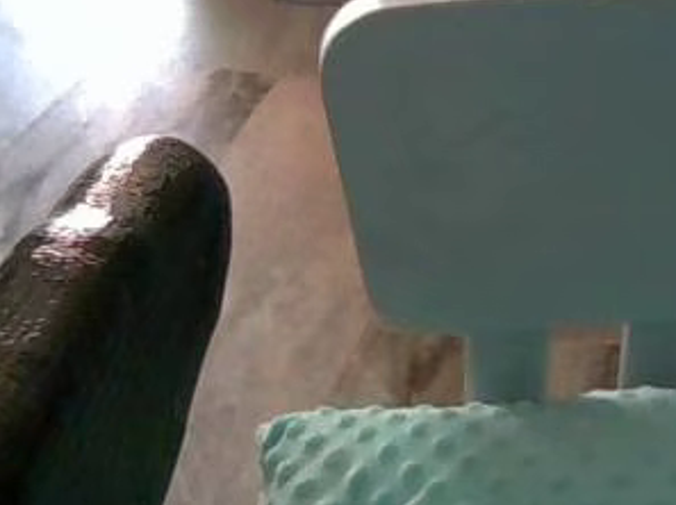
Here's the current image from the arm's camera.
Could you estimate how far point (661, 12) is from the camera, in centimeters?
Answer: I'd say 40.2 cm.
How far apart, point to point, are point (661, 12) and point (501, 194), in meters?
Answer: roughly 0.118 m
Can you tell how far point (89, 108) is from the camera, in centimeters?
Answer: Maybe 146.0 cm.
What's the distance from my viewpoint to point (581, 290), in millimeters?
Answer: Point (581, 290) sits about 491 mm away.
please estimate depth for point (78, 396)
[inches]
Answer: About 2.8 in.
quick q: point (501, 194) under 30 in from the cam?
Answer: Yes
